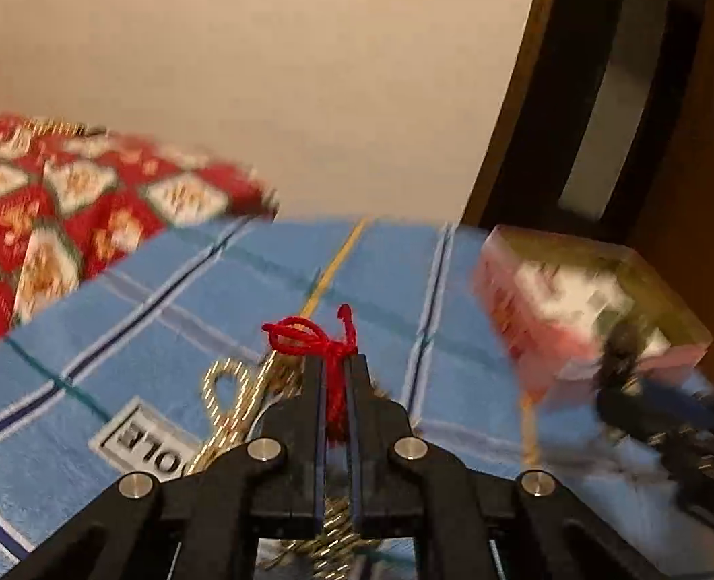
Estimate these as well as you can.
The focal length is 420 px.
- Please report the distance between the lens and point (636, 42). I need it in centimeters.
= 212
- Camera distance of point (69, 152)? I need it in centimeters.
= 38
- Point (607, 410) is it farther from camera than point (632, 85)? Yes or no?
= No
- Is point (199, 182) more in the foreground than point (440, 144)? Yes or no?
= Yes
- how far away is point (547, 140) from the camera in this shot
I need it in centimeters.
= 265
